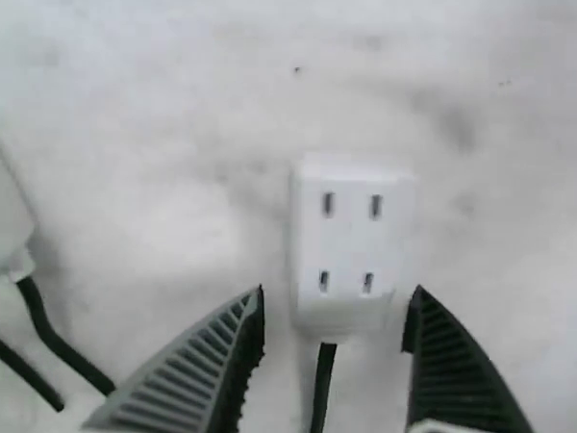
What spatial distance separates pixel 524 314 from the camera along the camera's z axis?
13.7cm

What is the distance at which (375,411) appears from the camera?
153mm

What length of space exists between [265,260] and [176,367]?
0.135 feet

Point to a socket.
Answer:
[352, 244]

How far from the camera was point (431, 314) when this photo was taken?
11.5 cm

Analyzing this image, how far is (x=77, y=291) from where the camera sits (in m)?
0.13

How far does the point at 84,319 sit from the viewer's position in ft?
0.45

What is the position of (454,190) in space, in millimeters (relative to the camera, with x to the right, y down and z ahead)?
(45, -7, 119)

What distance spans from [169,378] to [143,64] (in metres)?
0.07

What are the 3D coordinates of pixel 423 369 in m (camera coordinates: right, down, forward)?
(0.030, 0.034, 0.098)

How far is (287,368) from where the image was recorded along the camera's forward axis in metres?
0.14

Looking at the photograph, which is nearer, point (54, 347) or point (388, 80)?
point (388, 80)

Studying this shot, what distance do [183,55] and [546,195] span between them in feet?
0.33

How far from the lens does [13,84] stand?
10.6 cm

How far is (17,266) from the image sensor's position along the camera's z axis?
12.5 centimetres

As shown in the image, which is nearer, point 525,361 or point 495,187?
point 495,187

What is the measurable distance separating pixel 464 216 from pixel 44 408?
0.15 meters

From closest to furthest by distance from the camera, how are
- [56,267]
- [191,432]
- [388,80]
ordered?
[191,432] < [388,80] < [56,267]
